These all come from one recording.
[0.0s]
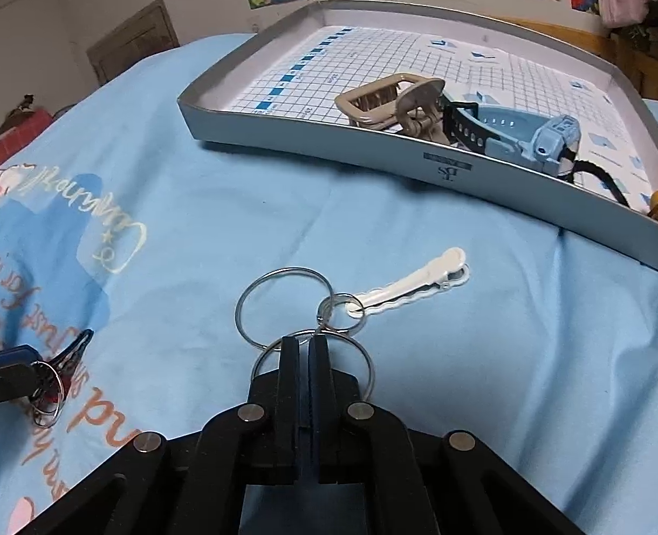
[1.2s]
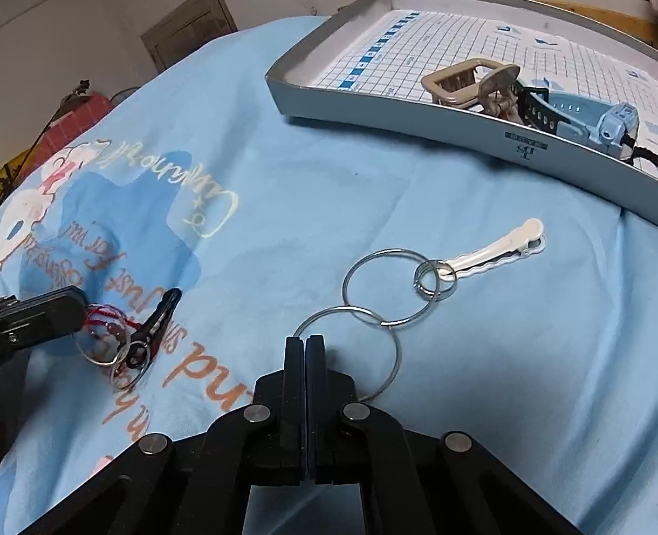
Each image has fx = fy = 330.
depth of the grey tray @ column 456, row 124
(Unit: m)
0.158 m from the camera.

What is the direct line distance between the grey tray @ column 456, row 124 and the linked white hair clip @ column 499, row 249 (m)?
I'd say 0.070 m.

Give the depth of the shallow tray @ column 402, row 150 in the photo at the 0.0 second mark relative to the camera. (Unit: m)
Depth: 0.149 m.

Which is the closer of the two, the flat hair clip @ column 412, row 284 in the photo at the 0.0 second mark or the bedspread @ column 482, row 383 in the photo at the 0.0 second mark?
The bedspread is closest.

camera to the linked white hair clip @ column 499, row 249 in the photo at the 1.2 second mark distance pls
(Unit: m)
The depth is 0.141 m.

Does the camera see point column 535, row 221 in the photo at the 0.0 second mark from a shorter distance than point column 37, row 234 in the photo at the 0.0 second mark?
yes

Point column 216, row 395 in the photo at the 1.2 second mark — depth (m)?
About 0.120 m.

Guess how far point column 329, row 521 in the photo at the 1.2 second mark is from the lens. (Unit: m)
The camera is 0.082 m from point column 329, row 521 in the photo at the 1.2 second mark.

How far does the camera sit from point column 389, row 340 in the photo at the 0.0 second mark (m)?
Its depth is about 0.127 m.

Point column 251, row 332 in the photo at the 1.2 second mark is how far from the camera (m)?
0.143 m, roughly.

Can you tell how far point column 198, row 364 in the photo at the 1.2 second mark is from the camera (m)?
Approximately 0.132 m.

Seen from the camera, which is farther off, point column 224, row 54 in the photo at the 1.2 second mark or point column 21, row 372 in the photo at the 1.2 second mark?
Point column 224, row 54 in the photo at the 1.2 second mark.

